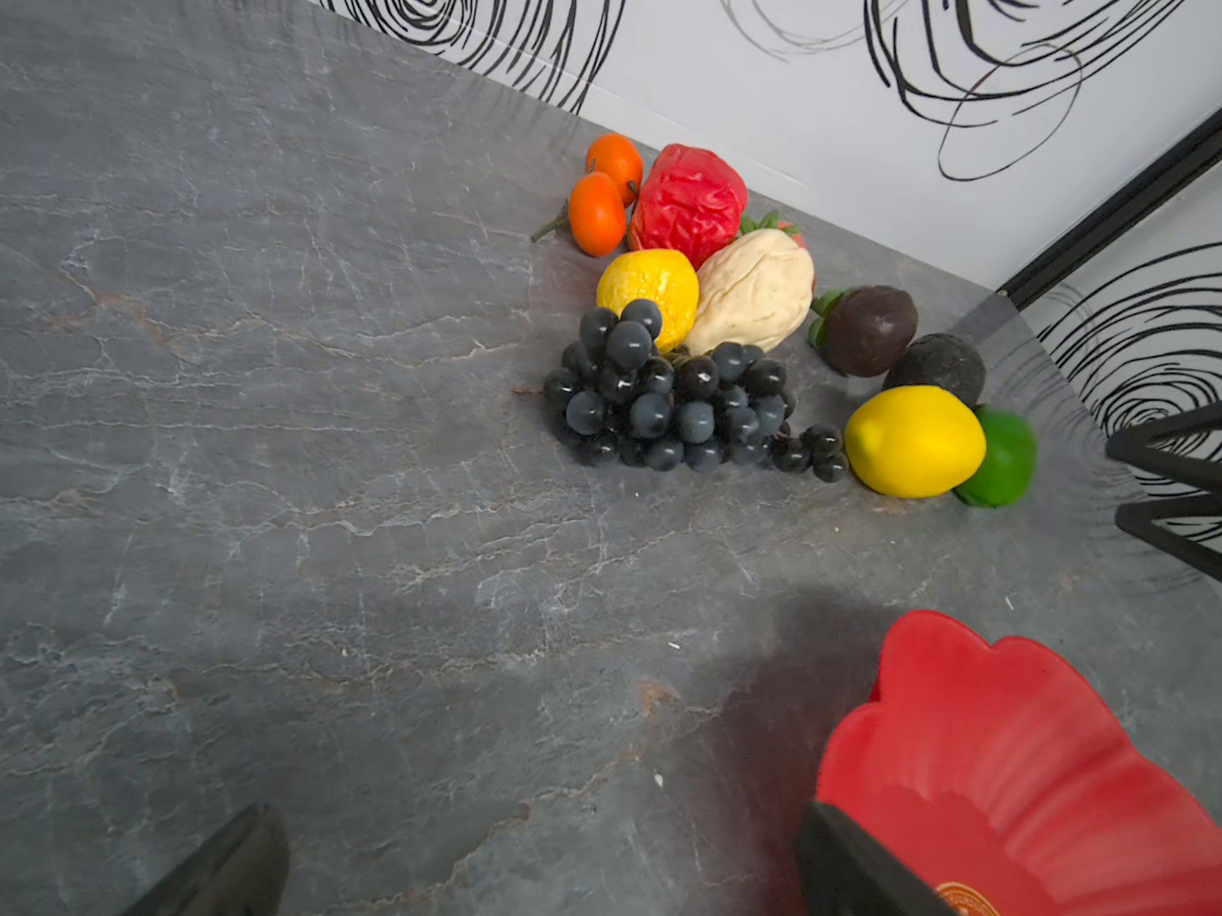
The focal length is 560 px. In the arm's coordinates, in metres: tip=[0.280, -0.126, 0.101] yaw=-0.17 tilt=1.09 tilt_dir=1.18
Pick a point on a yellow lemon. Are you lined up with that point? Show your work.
Yellow lemon: at (918, 442)
Spot straight below the gripper: (417, 855)
Gap right in the picture ≈ 0.258 m
Gap up in the picture ≈ 0.195 m
Picture right, in the arm's axes = (cos(yaw), sin(yaw)) = (cos(-0.17), sin(-0.17)) = (0.986, -0.169)
Picture up, in the arm's axes = (-sin(yaw), cos(yaw)) = (0.169, 0.986)
Move = gap right × picture right + gap up × picture up = 0.258 × (0.986, -0.169) + 0.195 × (0.169, 0.986) = (0.287, 0.149) m
Goal = tip + move = (0.280, -0.126) + (0.287, 0.149) = (0.567, 0.023) m
Length of the move = √(0.287² + 0.149²) = 0.323 m
Lined up (within 0.02 m)? 0.323 ≥ 0.02, so no
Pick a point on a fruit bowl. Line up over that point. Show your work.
Fruit bowl: at (984, 765)
Spot straight below the gripper: (417, 855)
Gap right in the picture ≈ 0.265 m
Gap up in the picture ≈ 0.038 m
Picture right, in the arm's axes = (cos(yaw), sin(yaw)) = (cos(-0.17), sin(-0.17)) = (0.986, -0.169)
Picture up, in the arm's axes = (-sin(yaw), cos(yaw)) = (0.169, 0.986)
Move = gap right × picture right + gap up × picture up = 0.265 × (0.986, -0.169) + 0.038 × (0.169, 0.986) = (0.268, -0.007) m
Goal = tip + move = (0.280, -0.126) + (0.268, -0.007) = (0.548, -0.133) m
Length of the move = √(0.268² + (-0.007)²) = 0.268 m
Already lined up (within 0.02 m)? 0.268 ≥ 0.02, so no
